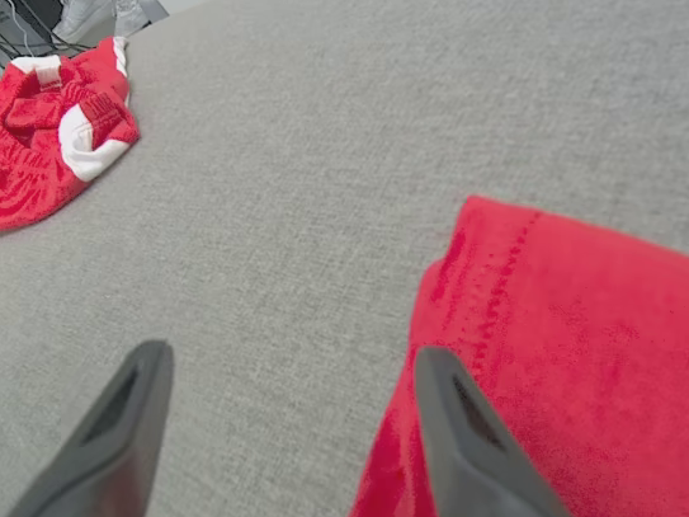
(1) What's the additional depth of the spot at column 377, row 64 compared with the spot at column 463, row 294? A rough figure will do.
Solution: 16 centimeters
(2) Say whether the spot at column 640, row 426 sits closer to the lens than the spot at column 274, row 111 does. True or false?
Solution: True
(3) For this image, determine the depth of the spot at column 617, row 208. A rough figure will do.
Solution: 18 centimeters
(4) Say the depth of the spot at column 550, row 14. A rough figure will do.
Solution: 25 centimeters
